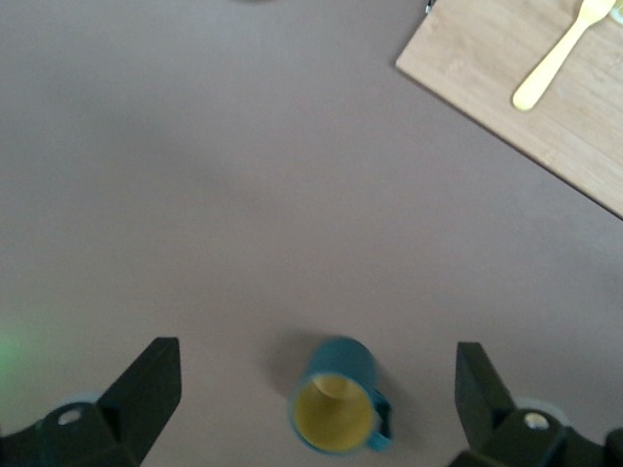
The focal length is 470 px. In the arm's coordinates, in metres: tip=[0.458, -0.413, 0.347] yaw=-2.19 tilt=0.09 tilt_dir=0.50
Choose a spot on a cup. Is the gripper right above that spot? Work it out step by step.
Cup: at (338, 409)
Where the gripper would land: (364, 230)
Error right in the picture ≈ -0.033 m
Error up in the picture ≈ -0.200 m
Picture right, in the arm's axes = (cos(yaw), sin(yaw)) = (cos(-2.19), sin(-2.19)) = (-0.580, -0.814)
Picture up, in the arm's axes = (-sin(yaw), cos(yaw)) = (0.814, -0.580)
Move = error right × picture right + error up × picture up = -0.033 × (-0.580, -0.814) + (-0.200) × (0.814, -0.580) = (-0.144, 0.143) m
Goal = tip + move = (0.458, -0.413) + (-0.144, 0.143) = (0.314, -0.270) m
Length of the move = √((-0.144)² + 0.143²) = 0.203 m
Lined up (within 0.02 m)? 0.203 ≥ 0.02, so no
